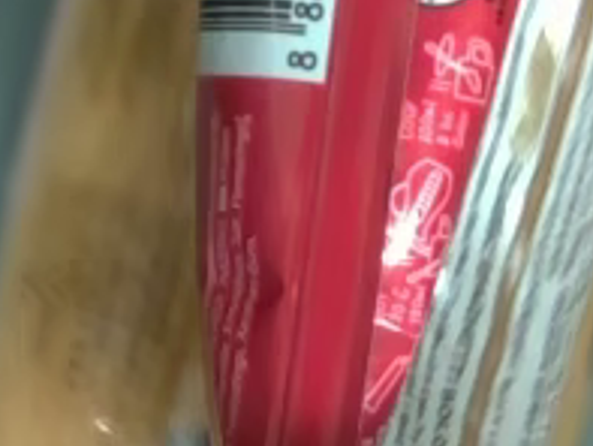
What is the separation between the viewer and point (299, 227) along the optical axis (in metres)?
0.085

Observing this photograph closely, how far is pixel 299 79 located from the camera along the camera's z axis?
0.085 meters

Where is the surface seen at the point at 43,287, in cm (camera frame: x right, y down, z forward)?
(-3.2, 0.8, 12.2)

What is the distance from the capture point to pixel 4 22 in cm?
14.0

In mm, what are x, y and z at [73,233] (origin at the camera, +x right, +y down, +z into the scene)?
(-28, 1, 120)

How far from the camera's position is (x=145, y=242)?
117 mm

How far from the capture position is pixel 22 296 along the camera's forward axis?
0.123m

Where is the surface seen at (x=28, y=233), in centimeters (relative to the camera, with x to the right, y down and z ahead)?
(-3.4, 0.1, 12.2)

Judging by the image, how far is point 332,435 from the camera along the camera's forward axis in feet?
0.277

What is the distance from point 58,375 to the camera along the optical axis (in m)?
0.122

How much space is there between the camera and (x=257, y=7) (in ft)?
0.282

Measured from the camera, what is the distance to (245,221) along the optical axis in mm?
87

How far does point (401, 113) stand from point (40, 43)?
0.072 m
